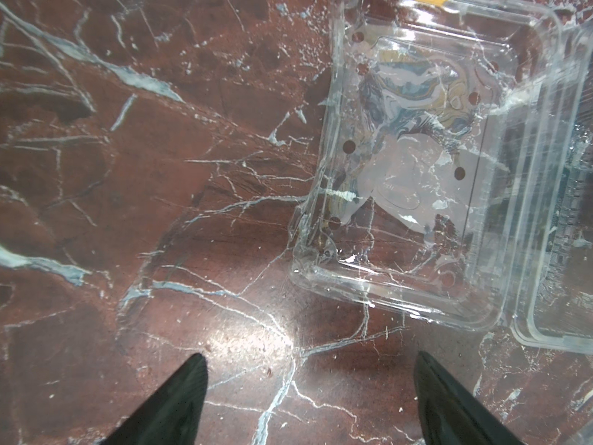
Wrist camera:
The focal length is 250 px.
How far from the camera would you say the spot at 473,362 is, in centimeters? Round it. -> 20cm
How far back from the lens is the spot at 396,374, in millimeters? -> 184mm
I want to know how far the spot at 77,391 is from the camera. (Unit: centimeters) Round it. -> 14cm
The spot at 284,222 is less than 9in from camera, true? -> yes
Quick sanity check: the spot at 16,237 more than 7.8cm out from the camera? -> yes
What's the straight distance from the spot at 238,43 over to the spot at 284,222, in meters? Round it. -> 0.10m
